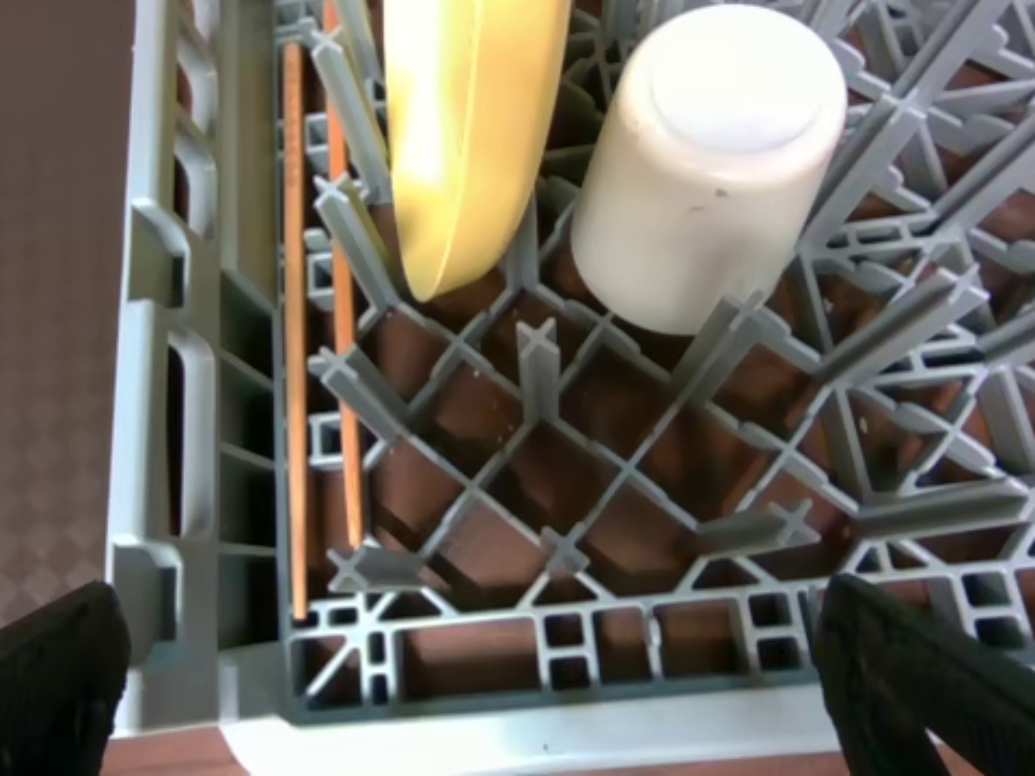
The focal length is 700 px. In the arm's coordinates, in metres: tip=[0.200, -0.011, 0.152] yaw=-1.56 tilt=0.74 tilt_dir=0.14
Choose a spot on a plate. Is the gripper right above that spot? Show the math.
Plate: pixel (464, 130)
Going straight down, the gripper lands at: (513, 620)
Gap right in the image: about -0.001 m
Gap up in the image: about 0.096 m
Image right, in the arm's axes = (cos(yaw), sin(yaw)) = (cos(-1.56), sin(-1.56)) = (0.011, -1.000)
Image up, in the arm's axes = (-sin(yaw), cos(yaw)) = (1.000, 0.011)
Move = gap right * image right + gap up * image up = -0.001 * (0.011, -1.000) + 0.096 * (1.000, 0.011) = (0.096, 0.002) m
Target = tip + move = (0.200, -0.011) + (0.096, 0.002) = (0.296, -0.009) m
Distance to move = sqrt(0.096^2 + 0.002^2) = 0.096 m
Lined up (within 0.02 m)? 0.096 >= 0.02, so no
